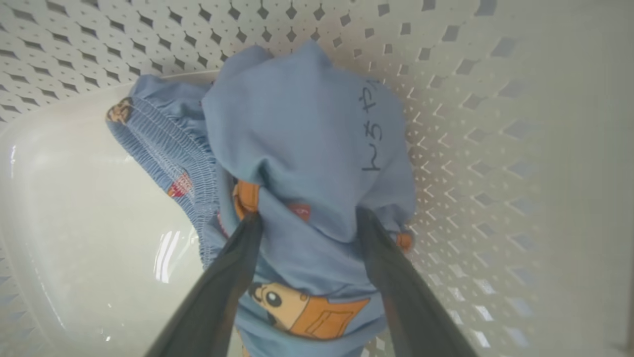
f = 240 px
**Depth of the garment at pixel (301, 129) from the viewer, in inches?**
3.2 in

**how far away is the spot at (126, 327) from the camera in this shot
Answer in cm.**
16.2 cm

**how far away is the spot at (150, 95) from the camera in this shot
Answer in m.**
0.118 m

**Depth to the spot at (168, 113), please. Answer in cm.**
11.9 cm

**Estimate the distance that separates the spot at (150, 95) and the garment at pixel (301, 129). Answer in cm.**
8.9 cm

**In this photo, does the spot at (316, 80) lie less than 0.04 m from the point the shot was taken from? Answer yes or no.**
No

